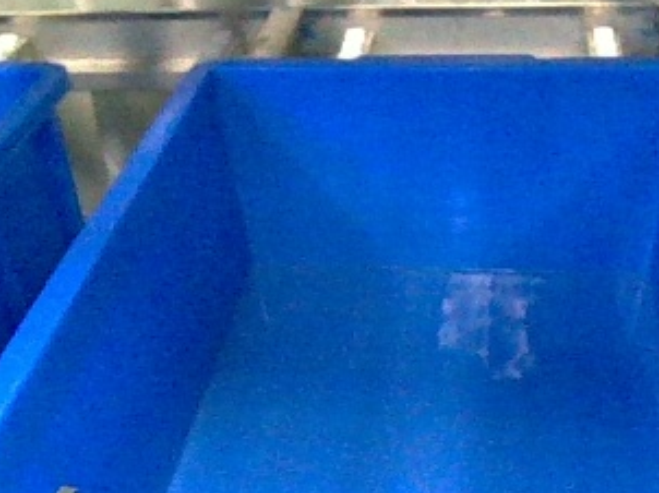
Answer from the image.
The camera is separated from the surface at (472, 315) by 25.8 inches.
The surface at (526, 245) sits 26.8 inches from the camera.
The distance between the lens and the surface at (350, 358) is 24.5 inches.
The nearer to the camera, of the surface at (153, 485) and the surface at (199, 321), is the surface at (153, 485).
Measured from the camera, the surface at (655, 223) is 25.6 inches away.
